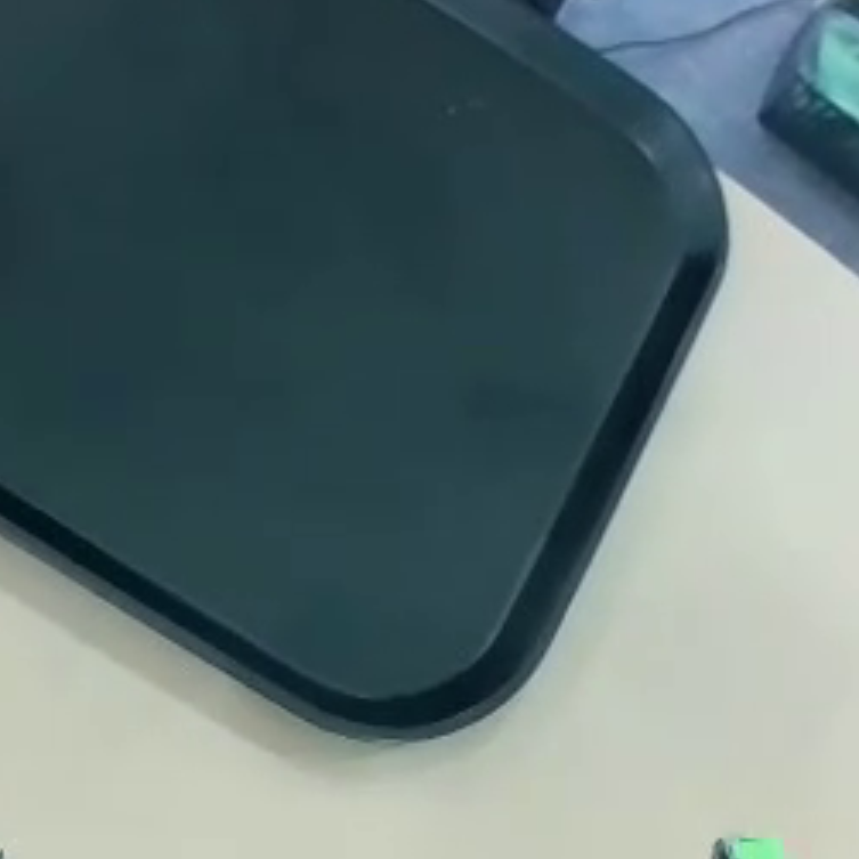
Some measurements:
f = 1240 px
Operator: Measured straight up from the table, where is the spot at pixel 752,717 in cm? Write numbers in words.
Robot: Zero centimetres
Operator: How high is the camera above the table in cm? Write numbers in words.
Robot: Thirty-seven centimetres
